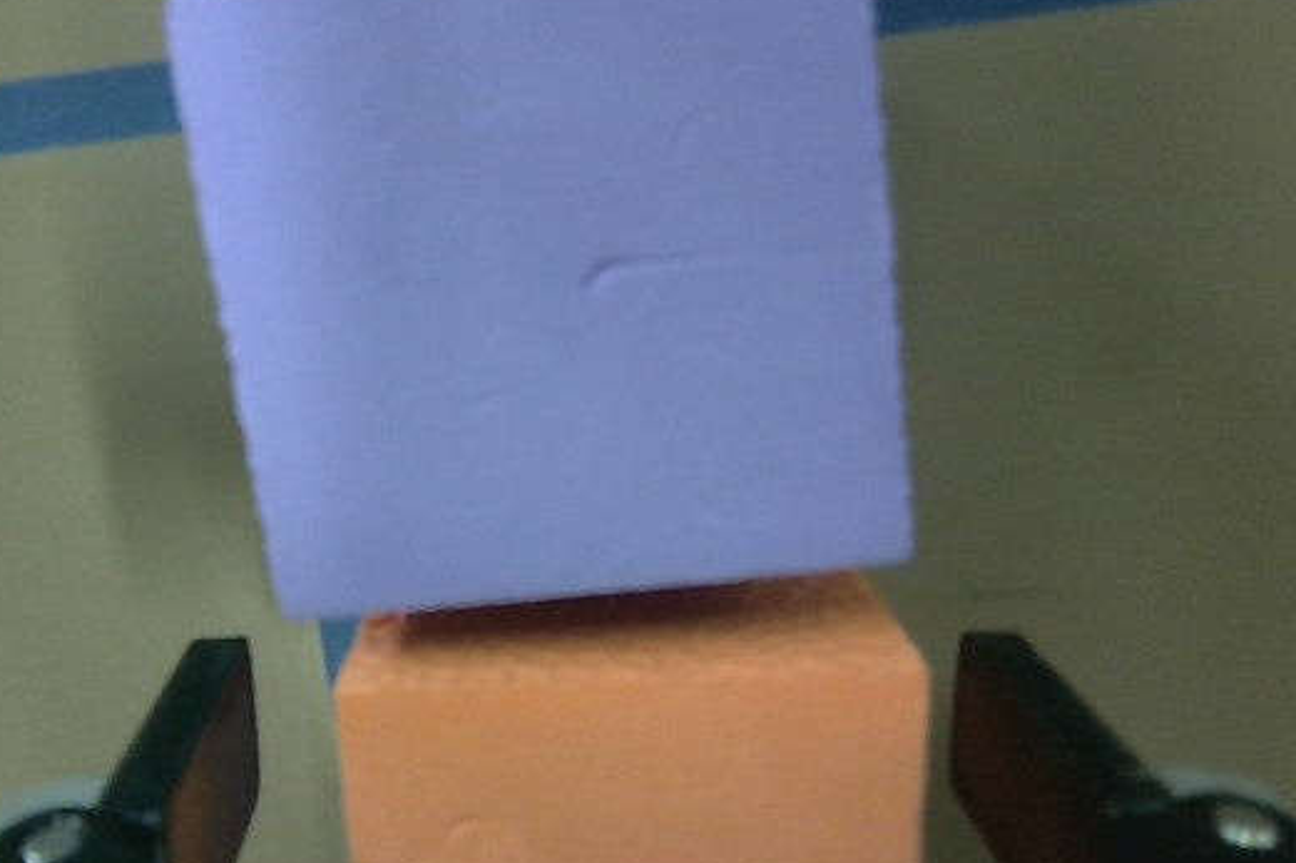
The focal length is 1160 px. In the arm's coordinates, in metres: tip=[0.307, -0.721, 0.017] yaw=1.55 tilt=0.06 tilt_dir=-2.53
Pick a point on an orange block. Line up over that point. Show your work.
Orange block: pixel (652, 784)
Spot straight below the gripper: (604, 659)
Gap right in the image ≈ 0.005 m
Gap up in the image ≈ 0.006 m (measured parallel to the ground, though from here the point appears below the landing spot)
Image right, in the arm's axes = (cos(yaw), sin(yaw)) = (cos(1.55), sin(1.55)) = (0.021, 1.000)
Image up, in the arm's axes = (-sin(yaw), cos(yaw)) = (-1.000, 0.021)
Move = gap right × image right + gap up × image up = 0.005 × (0.021, 1.000) + 0.006 × (-1.000, 0.021) = (-0.006, 0.005) m
Target = tip + move = (0.307, -0.721) + (-0.006, 0.005) = (0.301, -0.716) m
Length of the move = √((-0.006)² + 0.005²) = 0.008 m
Lined up to begin with (within 0.02 m)? 0.008 < 0.02, so yes
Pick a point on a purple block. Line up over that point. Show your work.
Purple block: pixel (546, 225)
Spot straight below the gripper: (604, 659)
Gap right in the image ≈ -0.005 m
Gap up in the image ≈ 0.061 m
Image right, in the arm's axes = (cos(yaw), sin(yaw)) = (cos(1.55), sin(1.55)) = (0.021, 1.000)
Image up, in the arm's axes = (-sin(yaw), cos(yaw)) = (-1.000, 0.021)
Move = gap right × image right + gap up × image up = -0.005 × (0.021, 1.000) + 0.061 × (-1.000, 0.021) = (-0.061, -0.004) m
Target = tip + move = (0.307, -0.721) + (-0.061, -0.004) = (0.246, -0.725) m
Length of the move = √((-0.061)² + (-0.004)²) = 0.061 m
Lined up to begin with (within 0.02 m)? 0.061 ≥ 0.02, so no
